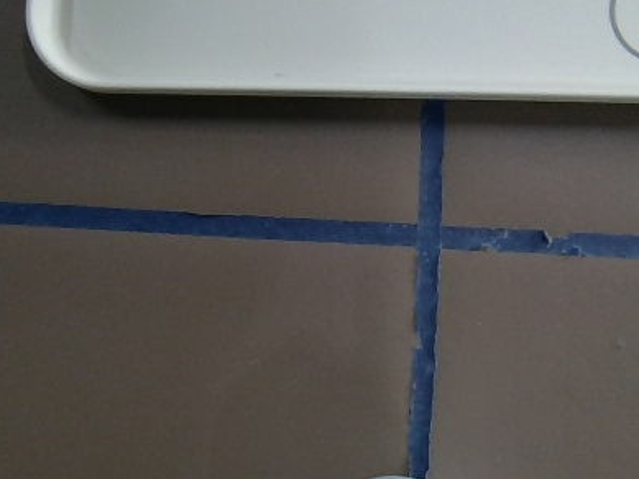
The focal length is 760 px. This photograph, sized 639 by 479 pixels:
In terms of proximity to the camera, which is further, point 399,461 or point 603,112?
point 603,112

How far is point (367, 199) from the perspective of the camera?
1.058 ft

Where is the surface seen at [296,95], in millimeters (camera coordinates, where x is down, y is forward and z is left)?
(-60, 325, 10)

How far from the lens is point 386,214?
0.321m

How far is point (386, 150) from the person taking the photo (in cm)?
32.5

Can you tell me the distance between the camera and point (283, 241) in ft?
1.052

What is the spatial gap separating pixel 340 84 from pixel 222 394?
139 millimetres

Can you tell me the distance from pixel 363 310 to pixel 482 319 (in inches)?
1.93

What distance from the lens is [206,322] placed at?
31.7cm

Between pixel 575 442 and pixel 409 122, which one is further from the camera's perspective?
pixel 409 122

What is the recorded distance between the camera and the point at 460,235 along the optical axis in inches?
12.53

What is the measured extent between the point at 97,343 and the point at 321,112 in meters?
0.136

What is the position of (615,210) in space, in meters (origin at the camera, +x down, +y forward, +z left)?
(-0.012, 0.317, -0.123)

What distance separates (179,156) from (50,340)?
9.5 cm

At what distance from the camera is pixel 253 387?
0.311 meters

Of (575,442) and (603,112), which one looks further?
(603,112)

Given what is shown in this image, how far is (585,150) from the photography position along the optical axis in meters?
0.322

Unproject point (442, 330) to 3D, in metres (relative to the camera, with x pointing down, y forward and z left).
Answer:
(0.038, 0.312, -0.051)

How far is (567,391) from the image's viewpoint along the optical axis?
30.6cm

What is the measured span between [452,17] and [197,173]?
128 mm

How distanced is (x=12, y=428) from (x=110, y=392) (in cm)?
4.4
